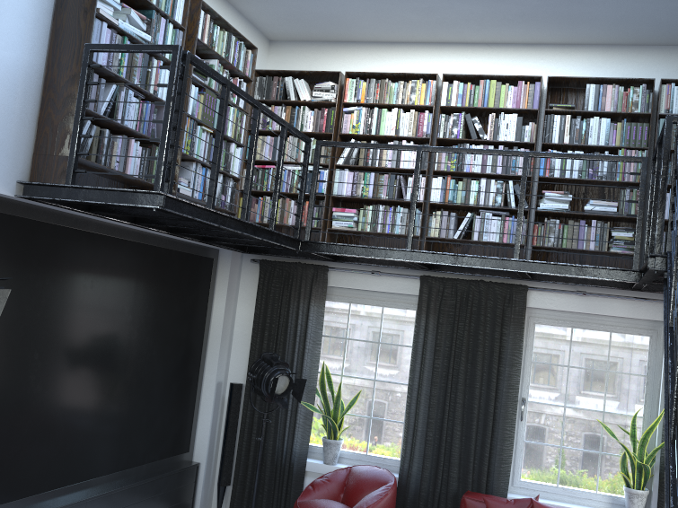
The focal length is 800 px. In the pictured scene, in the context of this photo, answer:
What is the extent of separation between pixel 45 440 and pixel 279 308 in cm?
259

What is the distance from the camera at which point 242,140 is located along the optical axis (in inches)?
267

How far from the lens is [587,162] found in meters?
6.52

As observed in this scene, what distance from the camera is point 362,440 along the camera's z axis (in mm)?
7266

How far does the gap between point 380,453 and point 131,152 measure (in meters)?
3.60

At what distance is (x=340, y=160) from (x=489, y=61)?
161cm

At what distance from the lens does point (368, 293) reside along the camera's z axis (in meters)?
7.37

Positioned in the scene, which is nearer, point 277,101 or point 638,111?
point 638,111

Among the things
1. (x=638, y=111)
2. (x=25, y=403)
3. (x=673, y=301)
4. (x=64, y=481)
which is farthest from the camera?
(x=638, y=111)

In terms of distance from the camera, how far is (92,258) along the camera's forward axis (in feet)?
18.4

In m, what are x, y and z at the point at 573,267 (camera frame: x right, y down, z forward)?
(1.73, 0.10, 5.83)

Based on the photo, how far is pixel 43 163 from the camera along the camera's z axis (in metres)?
4.71

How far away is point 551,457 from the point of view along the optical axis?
6.75 meters

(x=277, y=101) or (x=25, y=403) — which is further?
(x=277, y=101)

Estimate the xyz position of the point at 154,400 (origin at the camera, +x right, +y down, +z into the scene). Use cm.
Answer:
(-151, 120, 657)

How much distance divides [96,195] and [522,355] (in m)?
3.85

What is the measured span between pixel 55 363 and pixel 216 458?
8.50 ft

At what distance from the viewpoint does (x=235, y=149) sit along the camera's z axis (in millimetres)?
6673

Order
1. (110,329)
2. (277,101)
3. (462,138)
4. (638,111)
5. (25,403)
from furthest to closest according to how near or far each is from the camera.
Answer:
(277,101), (462,138), (638,111), (110,329), (25,403)

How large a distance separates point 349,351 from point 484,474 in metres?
1.64

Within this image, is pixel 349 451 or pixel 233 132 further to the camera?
pixel 349 451

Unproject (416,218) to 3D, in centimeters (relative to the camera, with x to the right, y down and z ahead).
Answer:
(67, -31, 690)

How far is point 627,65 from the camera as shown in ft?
22.1
